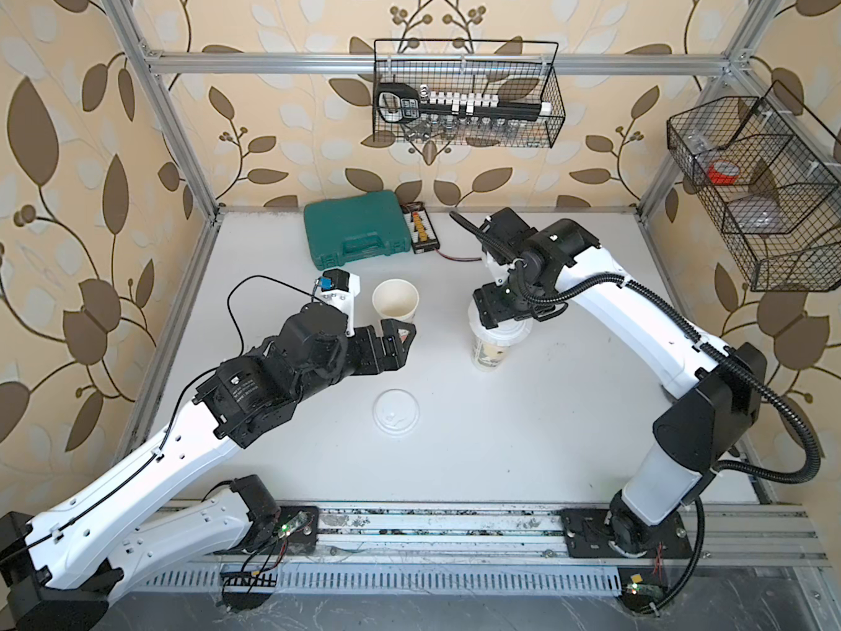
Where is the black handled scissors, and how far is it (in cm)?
(398, 101), 85.2 cm
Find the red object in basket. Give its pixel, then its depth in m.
(714, 175), 0.828 m
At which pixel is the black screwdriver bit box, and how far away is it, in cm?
(416, 209), 122.5 cm
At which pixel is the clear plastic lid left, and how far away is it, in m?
(396, 411), 0.877 m
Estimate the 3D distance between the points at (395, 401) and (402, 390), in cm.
2.5
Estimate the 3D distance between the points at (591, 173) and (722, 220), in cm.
46.4
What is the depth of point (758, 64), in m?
0.890
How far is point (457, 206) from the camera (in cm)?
127.0
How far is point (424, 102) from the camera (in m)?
0.843
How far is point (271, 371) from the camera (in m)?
0.522
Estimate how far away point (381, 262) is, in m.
1.131
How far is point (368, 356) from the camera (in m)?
0.601
